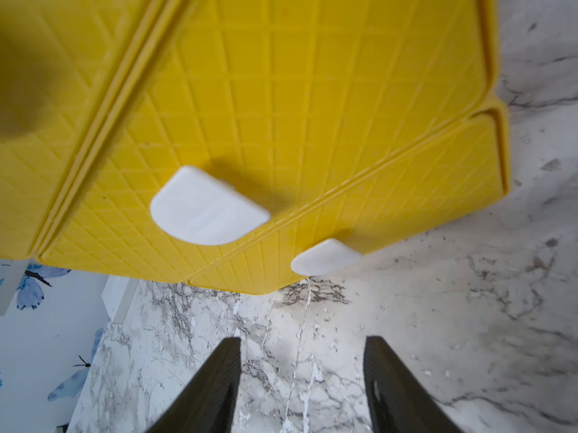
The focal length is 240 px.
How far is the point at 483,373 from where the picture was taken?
0.109 meters

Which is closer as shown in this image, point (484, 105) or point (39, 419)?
point (484, 105)

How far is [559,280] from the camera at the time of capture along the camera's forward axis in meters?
0.101

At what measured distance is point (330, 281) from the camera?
17.8 centimetres

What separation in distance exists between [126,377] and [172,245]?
1.252 ft

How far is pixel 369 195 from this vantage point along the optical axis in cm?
9.5

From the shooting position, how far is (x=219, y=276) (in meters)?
0.147

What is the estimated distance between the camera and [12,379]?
0.478 metres

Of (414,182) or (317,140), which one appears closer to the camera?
(317,140)

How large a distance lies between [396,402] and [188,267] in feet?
0.354

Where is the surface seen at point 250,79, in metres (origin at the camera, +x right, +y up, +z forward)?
(-0.009, 0.028, 0.054)

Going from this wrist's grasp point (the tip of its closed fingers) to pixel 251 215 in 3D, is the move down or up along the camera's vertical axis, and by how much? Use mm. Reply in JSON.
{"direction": "up", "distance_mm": 50}

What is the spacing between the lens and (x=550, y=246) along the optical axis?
106 mm

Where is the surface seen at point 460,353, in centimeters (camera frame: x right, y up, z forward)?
(8.4, -6.2, 11.7)

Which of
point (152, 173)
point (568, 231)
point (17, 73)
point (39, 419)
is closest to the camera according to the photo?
point (17, 73)

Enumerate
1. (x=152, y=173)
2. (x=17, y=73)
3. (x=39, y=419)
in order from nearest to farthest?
(x=17, y=73) → (x=152, y=173) → (x=39, y=419)

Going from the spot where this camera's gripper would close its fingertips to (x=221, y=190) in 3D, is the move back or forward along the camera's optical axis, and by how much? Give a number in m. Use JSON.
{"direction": "back", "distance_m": 0.027}

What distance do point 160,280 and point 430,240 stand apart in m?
0.158

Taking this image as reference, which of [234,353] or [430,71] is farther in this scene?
[234,353]

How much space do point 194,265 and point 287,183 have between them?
7.7 centimetres

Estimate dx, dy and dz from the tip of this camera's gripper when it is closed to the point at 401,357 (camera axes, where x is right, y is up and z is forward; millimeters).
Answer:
(59, -23, 37)

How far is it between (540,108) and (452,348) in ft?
0.410

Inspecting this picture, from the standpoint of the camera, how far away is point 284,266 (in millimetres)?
147

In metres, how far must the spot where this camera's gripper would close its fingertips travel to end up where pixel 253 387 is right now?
0.133

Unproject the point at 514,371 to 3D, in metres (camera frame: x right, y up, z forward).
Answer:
(0.098, -0.063, 0.103)

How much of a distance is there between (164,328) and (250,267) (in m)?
0.260

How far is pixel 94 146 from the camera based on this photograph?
6.4cm
